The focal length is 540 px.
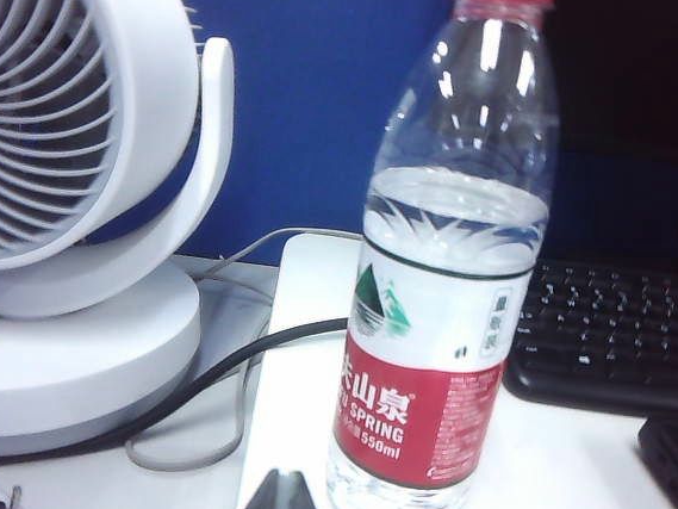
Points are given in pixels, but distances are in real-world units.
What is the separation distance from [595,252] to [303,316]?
336mm

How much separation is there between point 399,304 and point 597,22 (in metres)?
0.28

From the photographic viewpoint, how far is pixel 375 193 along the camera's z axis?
182 mm

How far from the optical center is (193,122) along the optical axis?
0.32m

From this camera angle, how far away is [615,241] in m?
0.54

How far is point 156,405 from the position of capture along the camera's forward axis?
31.4cm

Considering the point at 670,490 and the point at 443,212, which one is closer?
the point at 443,212

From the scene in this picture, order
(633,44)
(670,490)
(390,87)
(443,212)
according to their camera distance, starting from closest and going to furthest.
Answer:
(443,212) < (670,490) < (633,44) < (390,87)

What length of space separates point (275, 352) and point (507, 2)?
234 millimetres

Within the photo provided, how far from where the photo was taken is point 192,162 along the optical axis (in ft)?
1.67

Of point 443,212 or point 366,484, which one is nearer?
point 443,212

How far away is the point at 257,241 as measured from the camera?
0.52m

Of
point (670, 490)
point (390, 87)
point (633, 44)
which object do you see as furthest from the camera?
point (390, 87)

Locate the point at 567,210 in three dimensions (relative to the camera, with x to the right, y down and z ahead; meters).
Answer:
(0.223, -0.043, 0.529)

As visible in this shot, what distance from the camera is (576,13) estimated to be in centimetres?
34.6

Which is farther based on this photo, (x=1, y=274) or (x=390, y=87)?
(x=390, y=87)

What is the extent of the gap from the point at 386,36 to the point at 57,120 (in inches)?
11.44

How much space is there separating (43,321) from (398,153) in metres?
0.26

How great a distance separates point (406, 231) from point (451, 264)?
0.02 m

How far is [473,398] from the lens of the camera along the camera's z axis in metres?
0.19

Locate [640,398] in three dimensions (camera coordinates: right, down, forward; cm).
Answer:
(17.7, 8.5, 31.9)

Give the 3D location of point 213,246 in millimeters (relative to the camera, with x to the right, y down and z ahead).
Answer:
(-124, -8, 535)

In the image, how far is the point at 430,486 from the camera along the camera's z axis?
0.20m
